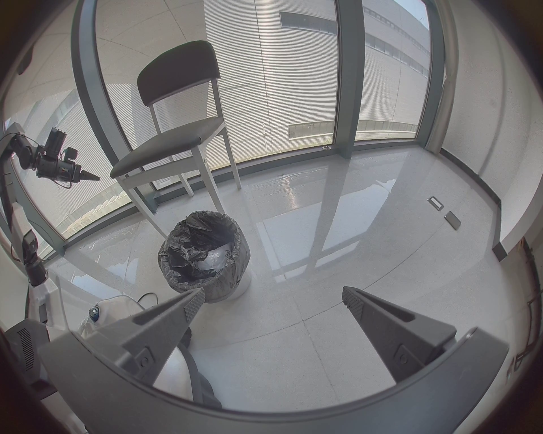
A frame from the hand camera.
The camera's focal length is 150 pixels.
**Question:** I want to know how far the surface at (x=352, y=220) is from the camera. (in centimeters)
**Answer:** 65.0 cm.

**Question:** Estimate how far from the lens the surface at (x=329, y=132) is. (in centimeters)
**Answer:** 101.6 cm.

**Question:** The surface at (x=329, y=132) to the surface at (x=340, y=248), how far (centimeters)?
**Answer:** 93.4 cm.

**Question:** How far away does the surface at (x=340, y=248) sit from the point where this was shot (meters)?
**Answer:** 0.565 m.

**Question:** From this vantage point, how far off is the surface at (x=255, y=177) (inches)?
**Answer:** 37.7 in.

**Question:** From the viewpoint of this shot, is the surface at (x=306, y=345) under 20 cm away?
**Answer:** No.

